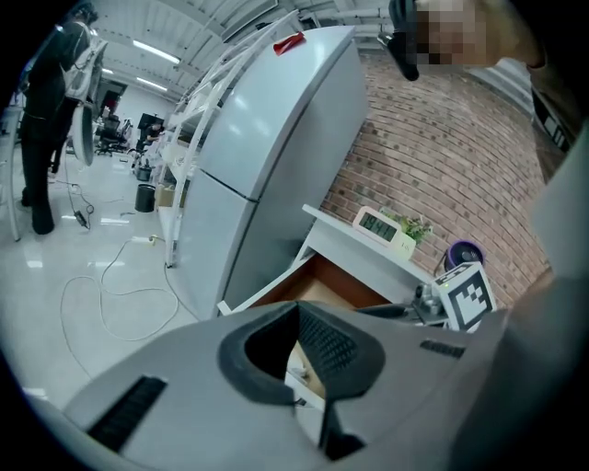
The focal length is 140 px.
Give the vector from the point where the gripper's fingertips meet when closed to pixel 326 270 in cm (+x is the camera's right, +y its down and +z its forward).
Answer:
(8.6, 5.6, 31.1)

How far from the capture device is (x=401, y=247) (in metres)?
0.433

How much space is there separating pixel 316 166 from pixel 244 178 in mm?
327

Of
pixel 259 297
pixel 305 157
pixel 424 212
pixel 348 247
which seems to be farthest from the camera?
pixel 424 212

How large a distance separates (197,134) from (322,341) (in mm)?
893

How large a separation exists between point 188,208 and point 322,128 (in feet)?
2.349

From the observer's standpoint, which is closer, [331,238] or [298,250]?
[331,238]

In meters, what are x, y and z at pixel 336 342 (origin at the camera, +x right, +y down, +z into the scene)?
(0.021, 0.056, 0.061)

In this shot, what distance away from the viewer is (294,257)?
91.6 cm

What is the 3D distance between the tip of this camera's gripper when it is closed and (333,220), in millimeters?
193

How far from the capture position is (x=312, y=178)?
59.0 centimetres

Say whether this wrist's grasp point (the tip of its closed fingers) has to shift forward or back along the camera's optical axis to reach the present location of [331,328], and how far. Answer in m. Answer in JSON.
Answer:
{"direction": "back", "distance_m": 0.045}

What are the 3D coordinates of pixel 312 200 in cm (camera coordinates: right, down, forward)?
(8.5, -18.5, 70.2)

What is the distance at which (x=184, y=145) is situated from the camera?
109.0 centimetres

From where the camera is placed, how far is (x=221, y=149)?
1.480 feet

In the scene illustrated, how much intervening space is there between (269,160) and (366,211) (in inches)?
12.27

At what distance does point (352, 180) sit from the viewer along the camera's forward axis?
2.609ft

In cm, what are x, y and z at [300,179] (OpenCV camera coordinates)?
(1.8, -22.2, 52.9)

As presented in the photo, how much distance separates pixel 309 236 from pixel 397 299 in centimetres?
25.2

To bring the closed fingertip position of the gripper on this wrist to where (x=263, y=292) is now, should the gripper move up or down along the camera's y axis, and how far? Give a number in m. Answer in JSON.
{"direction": "down", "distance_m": 0.067}

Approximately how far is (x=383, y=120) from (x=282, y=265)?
1.161 meters

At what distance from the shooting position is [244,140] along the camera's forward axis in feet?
1.274

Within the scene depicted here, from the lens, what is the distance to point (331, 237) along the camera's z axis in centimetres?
32.5

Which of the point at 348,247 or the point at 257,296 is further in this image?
the point at 348,247

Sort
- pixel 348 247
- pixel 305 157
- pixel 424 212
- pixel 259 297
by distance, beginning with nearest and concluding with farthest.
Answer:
pixel 259 297 → pixel 348 247 → pixel 305 157 → pixel 424 212

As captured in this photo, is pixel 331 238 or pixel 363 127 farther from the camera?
pixel 363 127

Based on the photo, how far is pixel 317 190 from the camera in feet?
2.251
